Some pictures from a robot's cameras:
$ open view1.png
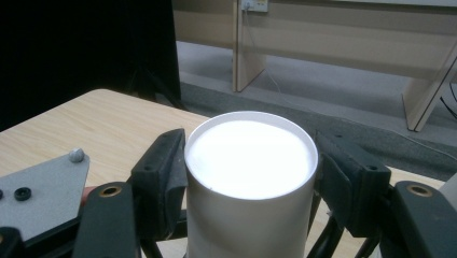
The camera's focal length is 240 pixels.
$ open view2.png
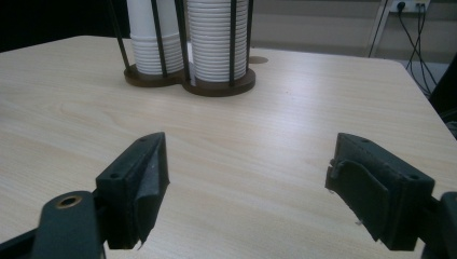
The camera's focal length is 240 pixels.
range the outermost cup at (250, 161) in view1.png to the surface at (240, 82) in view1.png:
1.705 m.
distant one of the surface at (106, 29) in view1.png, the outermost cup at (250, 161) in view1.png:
The surface at (106, 29) in view1.png.
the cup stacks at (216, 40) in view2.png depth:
0.287 m.
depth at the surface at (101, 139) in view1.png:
0.342 m.
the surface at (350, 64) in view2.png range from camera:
0.399 m.
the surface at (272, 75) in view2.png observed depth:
0.370 m.
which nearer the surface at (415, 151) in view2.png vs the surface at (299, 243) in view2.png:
The surface at (299, 243) in view2.png.
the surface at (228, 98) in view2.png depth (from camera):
0.302 m.
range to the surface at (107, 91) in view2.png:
0.334 m.
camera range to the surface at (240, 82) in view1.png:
1.753 m.
